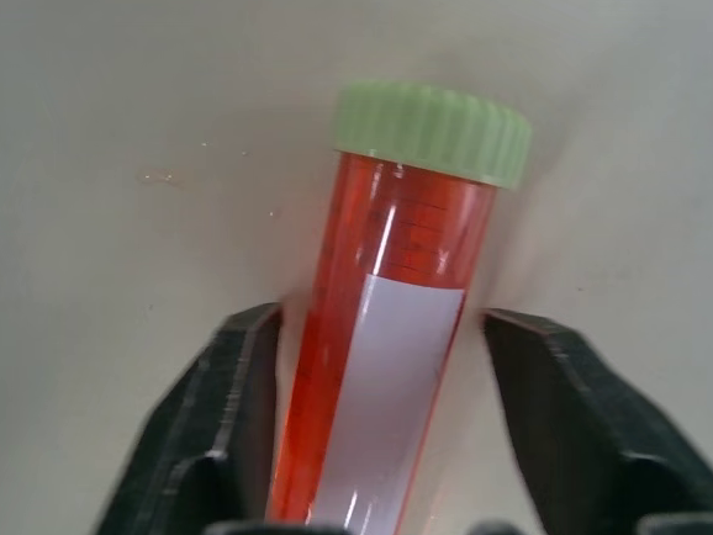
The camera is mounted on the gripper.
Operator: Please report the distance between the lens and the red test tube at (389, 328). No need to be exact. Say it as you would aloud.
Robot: three inches
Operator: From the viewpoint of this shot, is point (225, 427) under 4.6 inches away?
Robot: yep
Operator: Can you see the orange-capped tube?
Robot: nope
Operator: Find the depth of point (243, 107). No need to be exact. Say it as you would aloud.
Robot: four inches
